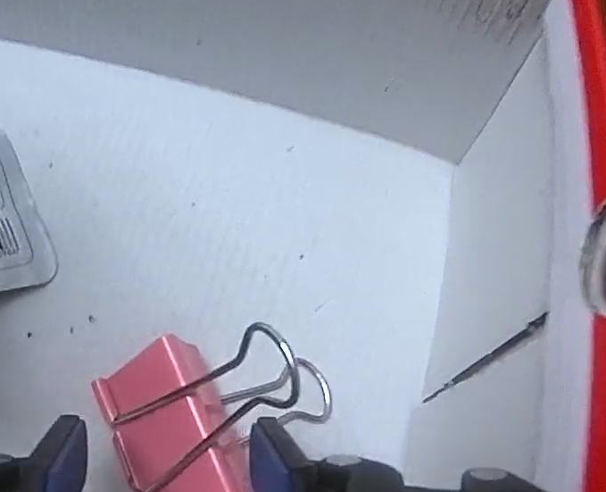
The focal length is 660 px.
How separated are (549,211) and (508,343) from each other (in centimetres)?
3.4

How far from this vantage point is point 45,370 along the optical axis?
19.0cm

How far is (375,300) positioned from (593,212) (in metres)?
0.10

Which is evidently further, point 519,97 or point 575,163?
point 519,97

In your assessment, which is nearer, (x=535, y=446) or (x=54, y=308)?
(x=535, y=446)

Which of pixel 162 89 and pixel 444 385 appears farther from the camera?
pixel 162 89

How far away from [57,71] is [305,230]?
115 millimetres

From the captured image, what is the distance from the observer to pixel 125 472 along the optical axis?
179 mm

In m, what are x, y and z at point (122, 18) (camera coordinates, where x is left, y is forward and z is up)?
(0.063, 0.229, 0.085)

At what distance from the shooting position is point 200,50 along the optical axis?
9.33 inches

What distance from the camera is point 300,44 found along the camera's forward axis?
227 mm

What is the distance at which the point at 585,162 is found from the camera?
0.471 ft

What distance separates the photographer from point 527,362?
146 millimetres

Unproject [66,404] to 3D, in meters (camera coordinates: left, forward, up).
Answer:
(0.070, 0.187, -0.048)

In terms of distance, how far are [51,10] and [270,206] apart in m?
0.11

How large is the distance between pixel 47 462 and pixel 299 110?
0.597 ft

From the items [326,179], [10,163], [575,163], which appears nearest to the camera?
[575,163]

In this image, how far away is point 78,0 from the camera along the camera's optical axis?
22.3 cm

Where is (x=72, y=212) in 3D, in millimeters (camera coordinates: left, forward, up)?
(78, 217, 12)

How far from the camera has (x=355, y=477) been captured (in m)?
0.10

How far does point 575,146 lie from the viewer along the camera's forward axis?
15.0 centimetres

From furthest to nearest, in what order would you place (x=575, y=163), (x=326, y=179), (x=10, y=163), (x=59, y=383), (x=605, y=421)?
(x=326, y=179) > (x=10, y=163) > (x=59, y=383) > (x=575, y=163) > (x=605, y=421)

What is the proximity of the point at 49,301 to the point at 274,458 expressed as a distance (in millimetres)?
118
